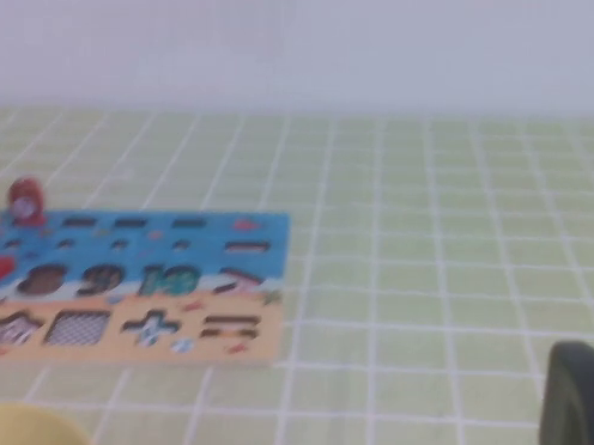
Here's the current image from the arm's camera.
Query: what depth is the spot at (x=282, y=128) at
Measure in inches. Reply in plain English.
Result: Looking through the camera, the spot at (x=282, y=128) is about 29.5 inches away.
Query: Tell me the distance between the camera and the spot at (x=591, y=134). Measure in inches. Reply in plain English.
Result: The distance from the camera to the spot at (x=591, y=134) comes out to 28.1 inches.
Query: Need the closer of the spot at (x=507, y=92) and the spot at (x=104, y=353) to the camera. Reply in plain English.
Result: Comparing the spot at (x=507, y=92) and the spot at (x=104, y=353), the smaller distance from the camera belongs to the spot at (x=104, y=353).
Query: What is the Euclidean distance between the spot at (x=591, y=134) and the spot at (x=507, y=92), in inches? Reply in plain English.
Result: The segment joining the spot at (x=591, y=134) and the spot at (x=507, y=92) has a length of 3.8 inches.
Query: Relative to the camera, is the spot at (x=398, y=141) farther off than the spot at (x=519, y=187)? (yes/no)
Result: Yes.
Query: What depth would a depth sensor at the camera report for the spot at (x=529, y=138), in inches? Reply in plain English.
Result: The z-distance from the camera to the spot at (x=529, y=138) is 28.0 inches.
